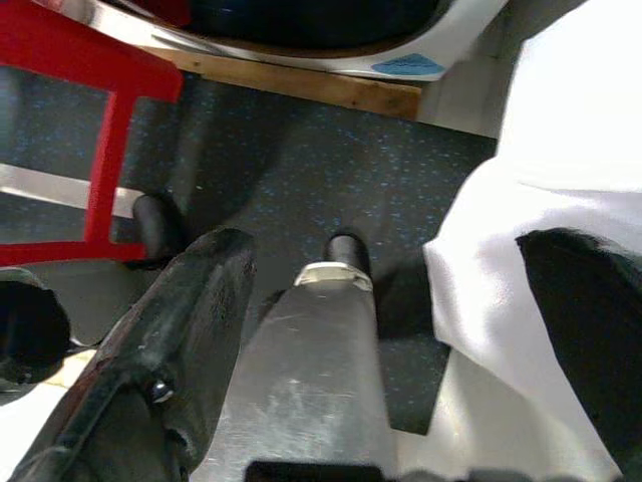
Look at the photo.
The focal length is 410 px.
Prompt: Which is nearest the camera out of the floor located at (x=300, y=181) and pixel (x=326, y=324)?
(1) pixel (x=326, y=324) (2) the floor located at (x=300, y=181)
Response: (1) pixel (x=326, y=324)

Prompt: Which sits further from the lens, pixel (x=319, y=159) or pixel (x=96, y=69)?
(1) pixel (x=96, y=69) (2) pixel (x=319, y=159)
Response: (2) pixel (x=319, y=159)

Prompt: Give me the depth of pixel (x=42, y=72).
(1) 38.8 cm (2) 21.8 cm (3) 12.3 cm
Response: (1) 38.8 cm

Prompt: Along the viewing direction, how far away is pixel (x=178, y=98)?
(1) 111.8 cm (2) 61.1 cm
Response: (2) 61.1 cm

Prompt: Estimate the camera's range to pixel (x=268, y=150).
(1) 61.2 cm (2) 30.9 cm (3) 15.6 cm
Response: (1) 61.2 cm

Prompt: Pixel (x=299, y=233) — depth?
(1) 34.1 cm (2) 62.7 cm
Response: (2) 62.7 cm

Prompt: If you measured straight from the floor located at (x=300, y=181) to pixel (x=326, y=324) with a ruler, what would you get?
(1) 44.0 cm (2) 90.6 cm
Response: (1) 44.0 cm

